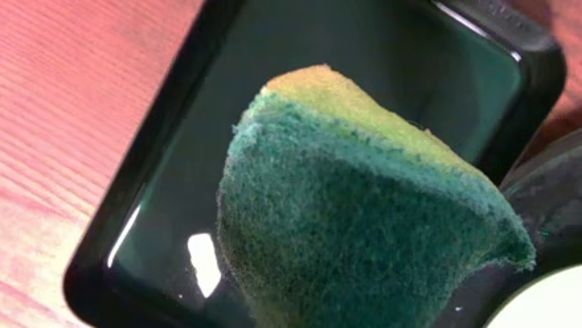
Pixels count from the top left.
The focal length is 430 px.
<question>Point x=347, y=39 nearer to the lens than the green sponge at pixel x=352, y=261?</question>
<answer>no</answer>
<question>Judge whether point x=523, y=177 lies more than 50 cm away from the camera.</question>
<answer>no</answer>
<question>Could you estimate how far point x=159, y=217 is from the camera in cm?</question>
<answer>28.1 cm</answer>
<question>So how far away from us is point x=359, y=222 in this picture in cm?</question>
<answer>6.8 cm</answer>
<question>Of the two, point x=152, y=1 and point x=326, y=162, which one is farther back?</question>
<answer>point x=152, y=1</answer>
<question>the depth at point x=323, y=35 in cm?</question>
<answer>26.1 cm</answer>
